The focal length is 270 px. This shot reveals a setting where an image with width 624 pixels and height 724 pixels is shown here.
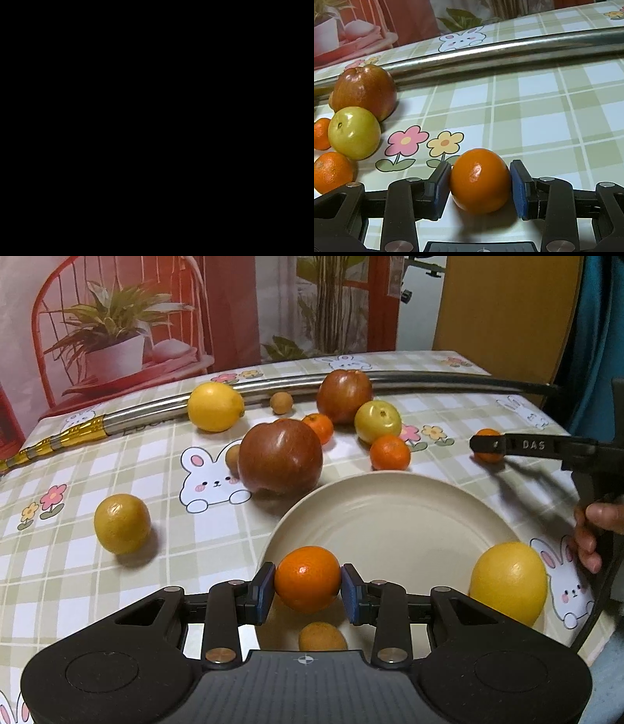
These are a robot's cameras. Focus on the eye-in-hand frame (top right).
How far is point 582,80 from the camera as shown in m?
0.231

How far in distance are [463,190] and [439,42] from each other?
0.321 m

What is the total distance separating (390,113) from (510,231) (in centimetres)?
18.6

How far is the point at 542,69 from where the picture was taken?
26.3cm

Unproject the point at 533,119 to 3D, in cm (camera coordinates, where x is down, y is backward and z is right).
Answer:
(-0.5, -21.3, 5.0)

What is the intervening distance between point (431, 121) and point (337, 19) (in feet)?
1.787

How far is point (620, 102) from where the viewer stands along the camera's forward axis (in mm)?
195

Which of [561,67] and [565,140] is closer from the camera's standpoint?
[565,140]

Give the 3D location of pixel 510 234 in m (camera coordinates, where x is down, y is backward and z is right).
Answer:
(0.060, -0.141, 0.022)

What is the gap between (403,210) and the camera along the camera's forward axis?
79 mm

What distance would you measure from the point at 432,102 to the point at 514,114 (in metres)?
0.091

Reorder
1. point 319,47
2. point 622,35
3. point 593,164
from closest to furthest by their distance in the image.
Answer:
point 593,164 → point 622,35 → point 319,47

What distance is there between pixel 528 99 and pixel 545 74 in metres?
0.040

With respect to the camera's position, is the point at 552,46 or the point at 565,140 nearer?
the point at 565,140

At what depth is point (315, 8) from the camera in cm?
59.0

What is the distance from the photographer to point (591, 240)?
0.113m

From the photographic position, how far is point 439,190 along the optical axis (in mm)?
112

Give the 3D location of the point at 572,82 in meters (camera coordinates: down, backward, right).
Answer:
(-0.038, -0.234, 0.093)

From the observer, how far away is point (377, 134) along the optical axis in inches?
8.91

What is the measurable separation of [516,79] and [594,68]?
7.7 cm

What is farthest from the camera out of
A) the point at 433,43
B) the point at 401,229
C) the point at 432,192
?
the point at 433,43

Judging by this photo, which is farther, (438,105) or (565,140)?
(438,105)

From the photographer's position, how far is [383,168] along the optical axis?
218 mm
